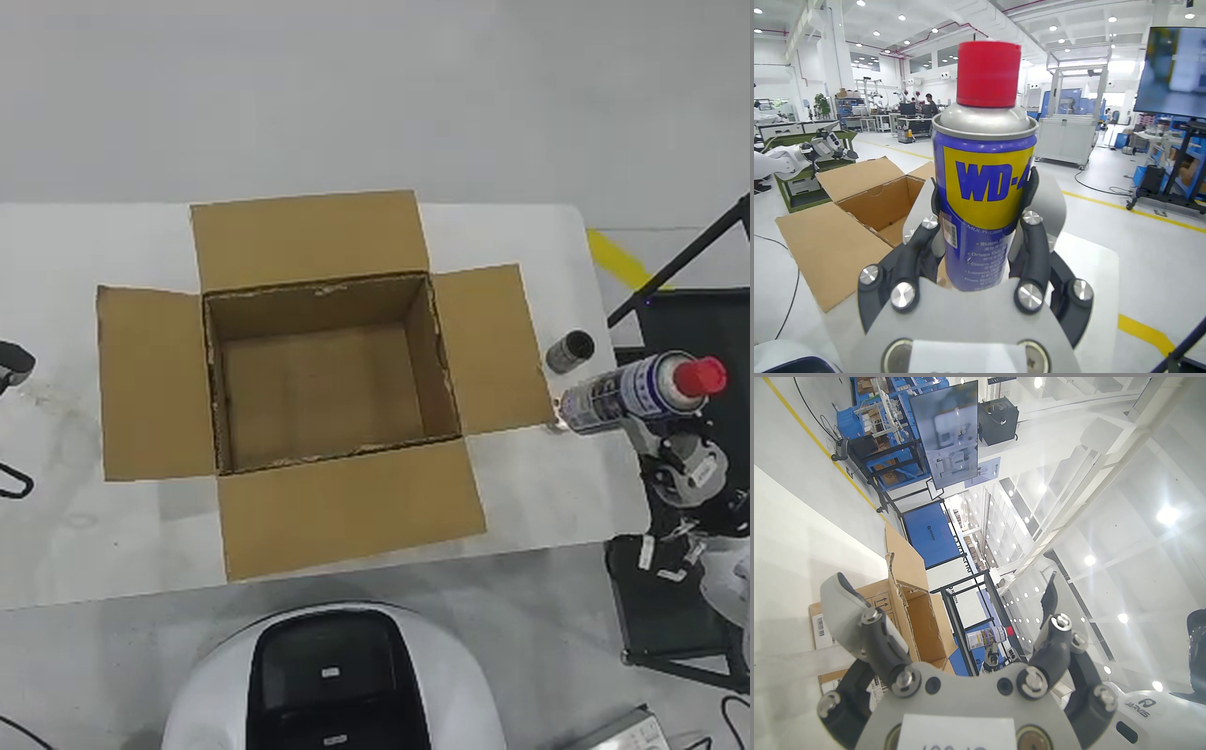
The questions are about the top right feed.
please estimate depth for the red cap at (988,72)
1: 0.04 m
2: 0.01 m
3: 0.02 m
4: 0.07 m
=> 4
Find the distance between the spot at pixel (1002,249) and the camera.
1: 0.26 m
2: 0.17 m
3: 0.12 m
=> 3
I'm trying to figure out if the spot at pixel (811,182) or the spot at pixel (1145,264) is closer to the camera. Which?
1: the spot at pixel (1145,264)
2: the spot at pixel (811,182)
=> 1
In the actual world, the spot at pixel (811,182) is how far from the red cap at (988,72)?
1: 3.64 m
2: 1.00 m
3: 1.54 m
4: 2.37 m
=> 4
